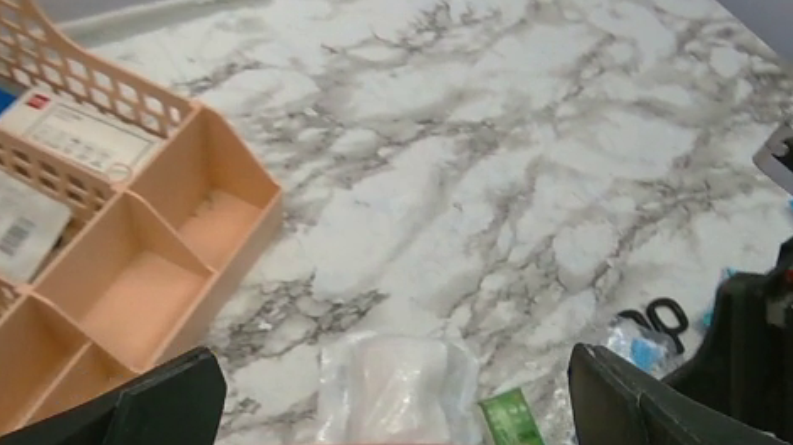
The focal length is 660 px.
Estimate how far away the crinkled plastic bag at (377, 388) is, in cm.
45.1
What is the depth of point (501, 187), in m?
0.560
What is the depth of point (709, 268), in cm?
55.7
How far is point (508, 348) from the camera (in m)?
0.484
